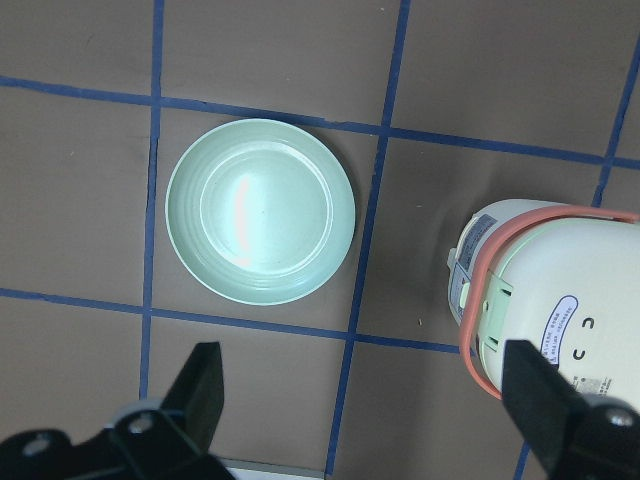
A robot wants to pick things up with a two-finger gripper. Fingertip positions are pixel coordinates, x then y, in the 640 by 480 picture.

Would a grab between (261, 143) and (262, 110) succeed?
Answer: Yes

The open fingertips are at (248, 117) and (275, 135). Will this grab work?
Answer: No

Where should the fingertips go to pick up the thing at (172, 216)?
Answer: [[246, 100], [252, 154]]

